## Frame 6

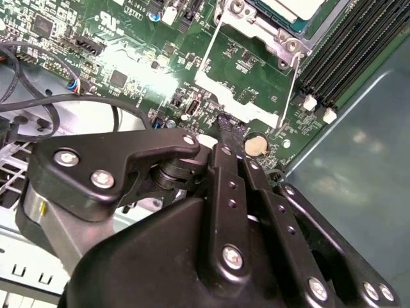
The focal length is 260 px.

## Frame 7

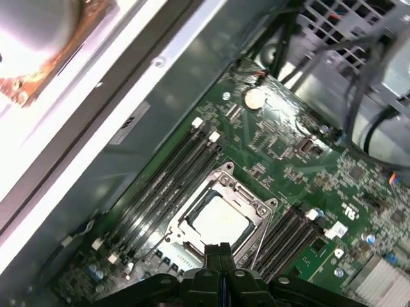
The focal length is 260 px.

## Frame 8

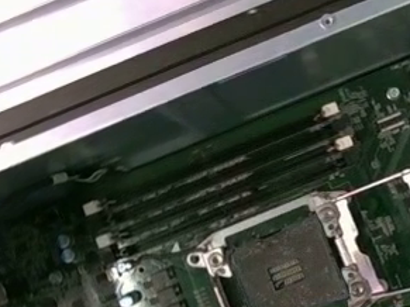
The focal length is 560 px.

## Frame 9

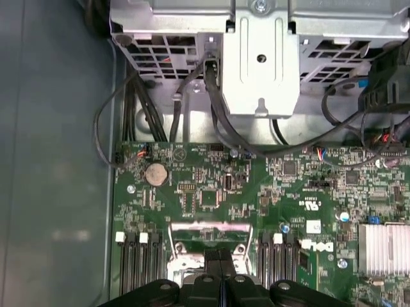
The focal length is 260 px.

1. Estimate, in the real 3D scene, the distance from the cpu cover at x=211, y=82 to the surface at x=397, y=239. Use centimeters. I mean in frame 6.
14.7 cm
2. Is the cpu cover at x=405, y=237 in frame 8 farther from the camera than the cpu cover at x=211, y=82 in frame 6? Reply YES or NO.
YES
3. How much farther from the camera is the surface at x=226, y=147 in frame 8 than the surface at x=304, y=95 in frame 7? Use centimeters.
7.2 cm
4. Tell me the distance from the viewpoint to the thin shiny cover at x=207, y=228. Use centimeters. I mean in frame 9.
23.2 cm
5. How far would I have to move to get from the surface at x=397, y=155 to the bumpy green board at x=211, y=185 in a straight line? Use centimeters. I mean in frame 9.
17.5 cm
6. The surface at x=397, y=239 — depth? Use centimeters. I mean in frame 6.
12.7 cm
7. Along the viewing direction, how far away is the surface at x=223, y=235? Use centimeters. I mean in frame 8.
33.1 cm
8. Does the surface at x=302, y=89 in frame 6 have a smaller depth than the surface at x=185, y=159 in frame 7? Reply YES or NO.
YES
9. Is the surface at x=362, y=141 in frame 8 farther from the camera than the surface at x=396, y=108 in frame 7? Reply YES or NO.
YES
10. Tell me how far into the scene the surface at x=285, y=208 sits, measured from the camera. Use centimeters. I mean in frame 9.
23.3 cm
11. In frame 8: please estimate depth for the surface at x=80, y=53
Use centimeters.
37.7 cm
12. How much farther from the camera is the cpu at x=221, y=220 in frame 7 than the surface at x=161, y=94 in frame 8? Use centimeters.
4.8 cm
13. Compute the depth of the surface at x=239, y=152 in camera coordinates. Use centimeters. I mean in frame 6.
13.5 cm
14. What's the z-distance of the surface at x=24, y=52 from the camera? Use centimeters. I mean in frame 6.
18.2 cm
